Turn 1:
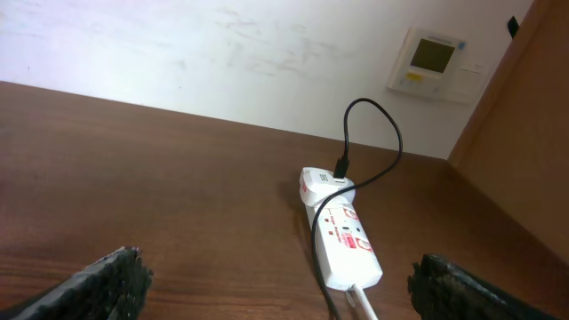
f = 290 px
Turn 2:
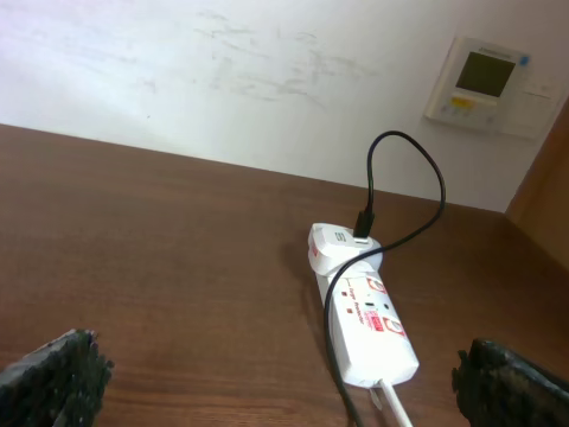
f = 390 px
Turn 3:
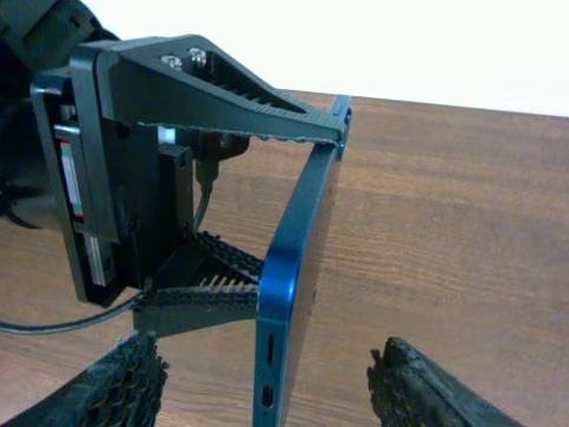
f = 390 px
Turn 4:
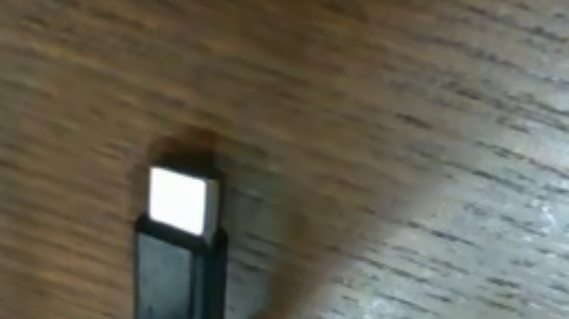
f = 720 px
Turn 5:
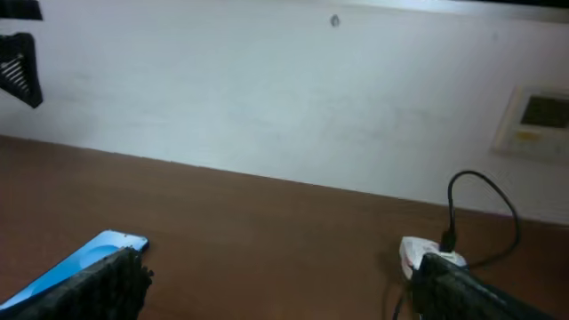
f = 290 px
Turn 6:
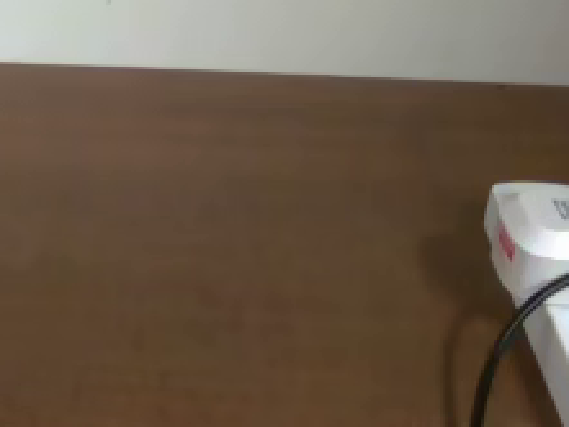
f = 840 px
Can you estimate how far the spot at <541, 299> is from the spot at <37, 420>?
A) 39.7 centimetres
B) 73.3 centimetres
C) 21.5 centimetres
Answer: C
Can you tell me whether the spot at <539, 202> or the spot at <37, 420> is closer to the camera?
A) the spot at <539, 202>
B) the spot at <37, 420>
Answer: B
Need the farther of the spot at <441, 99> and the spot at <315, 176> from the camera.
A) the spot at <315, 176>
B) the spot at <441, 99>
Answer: B
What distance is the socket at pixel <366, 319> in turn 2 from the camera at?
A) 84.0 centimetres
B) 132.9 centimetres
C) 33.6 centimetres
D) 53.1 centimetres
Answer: C
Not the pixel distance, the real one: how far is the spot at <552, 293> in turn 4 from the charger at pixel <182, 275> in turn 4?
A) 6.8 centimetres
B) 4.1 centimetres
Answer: B
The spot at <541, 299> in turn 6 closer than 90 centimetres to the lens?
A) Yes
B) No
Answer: A
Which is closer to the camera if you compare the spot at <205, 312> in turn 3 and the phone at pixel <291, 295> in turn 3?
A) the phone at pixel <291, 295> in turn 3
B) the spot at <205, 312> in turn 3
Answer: A
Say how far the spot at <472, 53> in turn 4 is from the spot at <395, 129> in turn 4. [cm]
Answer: 1.0 centimetres
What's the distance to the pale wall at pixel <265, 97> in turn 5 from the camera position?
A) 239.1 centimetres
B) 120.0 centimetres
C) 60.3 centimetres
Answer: C
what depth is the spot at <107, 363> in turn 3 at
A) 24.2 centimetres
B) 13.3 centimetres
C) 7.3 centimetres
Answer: C
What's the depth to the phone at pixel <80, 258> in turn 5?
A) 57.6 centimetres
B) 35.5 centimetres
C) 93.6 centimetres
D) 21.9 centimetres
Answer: B
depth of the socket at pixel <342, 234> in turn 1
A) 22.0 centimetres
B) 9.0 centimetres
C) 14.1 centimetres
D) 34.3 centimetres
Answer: D
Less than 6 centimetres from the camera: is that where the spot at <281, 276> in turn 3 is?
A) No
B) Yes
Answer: A
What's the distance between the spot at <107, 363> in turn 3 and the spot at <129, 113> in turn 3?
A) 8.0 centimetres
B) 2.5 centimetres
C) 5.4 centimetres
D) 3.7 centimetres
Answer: A
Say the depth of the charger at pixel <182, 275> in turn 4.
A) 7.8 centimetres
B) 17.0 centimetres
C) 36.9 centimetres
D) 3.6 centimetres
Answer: A
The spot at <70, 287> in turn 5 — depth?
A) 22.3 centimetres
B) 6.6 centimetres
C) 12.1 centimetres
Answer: B
